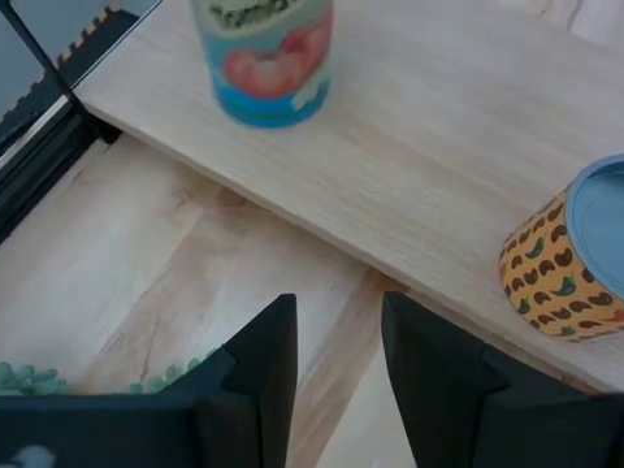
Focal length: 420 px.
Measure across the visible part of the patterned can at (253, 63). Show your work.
Actual size ≈ 5.9 cm
Endpoints: (208, 63), (326, 63)
Size in pixels = 326 − 208 = 118 px
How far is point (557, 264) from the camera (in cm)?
15.8
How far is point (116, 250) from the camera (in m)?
0.256
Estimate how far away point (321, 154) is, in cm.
22.9
